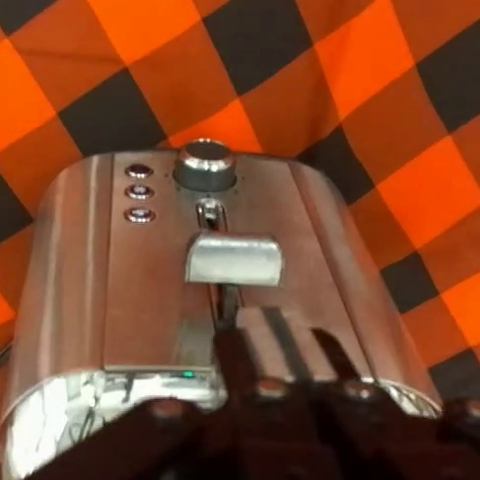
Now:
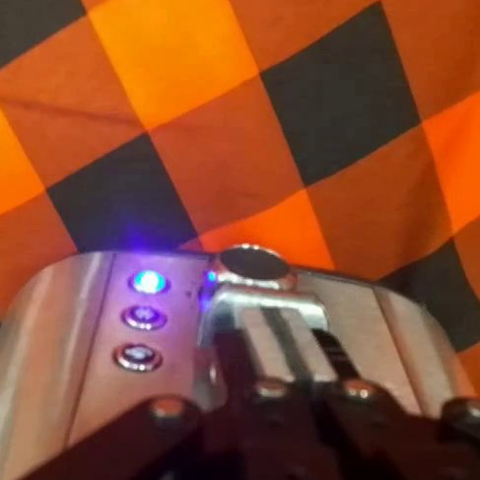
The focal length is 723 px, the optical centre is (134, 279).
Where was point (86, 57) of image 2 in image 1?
[80, 16]
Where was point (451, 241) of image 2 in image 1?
[340, 126]
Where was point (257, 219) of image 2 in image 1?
[208, 121]
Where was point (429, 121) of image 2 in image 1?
[318, 44]
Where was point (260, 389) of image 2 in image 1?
on the gripper
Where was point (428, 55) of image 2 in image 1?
out of view
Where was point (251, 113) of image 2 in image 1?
[198, 48]
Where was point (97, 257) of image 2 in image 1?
[98, 158]
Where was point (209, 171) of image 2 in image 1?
[172, 91]
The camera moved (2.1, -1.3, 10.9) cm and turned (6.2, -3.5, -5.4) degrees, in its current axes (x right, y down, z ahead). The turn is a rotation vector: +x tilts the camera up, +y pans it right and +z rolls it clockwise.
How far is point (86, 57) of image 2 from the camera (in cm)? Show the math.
In image 1: (80, 16)
Lens distortion: small
With the camera's turn undone = (80, 16) rotated by (-6.2, 3.5, 5.4) degrees = (146, 100)
Parallax in x = 146 - 86 = 60 px
Pixels from centre = 146 - 134 = 12 px
Depth = (focal length * move right - pixels from centre * move ahead) / parallax = (723 * 2.1 - 12 * 10.9) / 60 = (1518.3 - 130.8) / 60 = 1387.5 / 60 = 23.1 cm
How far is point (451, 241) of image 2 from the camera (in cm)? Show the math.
In image 1: (340, 126)
Lens distortion: small
With the camera's turn undone = (340, 126) rotated by (-6.2, 3.5, 5.4) degrees = (395, 226)
Parallax in x = 395 - 451 = -56 px
Pixels from centre = 395 - 134 = 261 px
Depth = (focal length * move right - pixels from centre * move ahead) / parallax = (723 * 2.1 - 261 * 10.9) / (-56) = (1518.3 - 2844.9) / (-56) = -1326.6 / (-56) = 23.7 cm
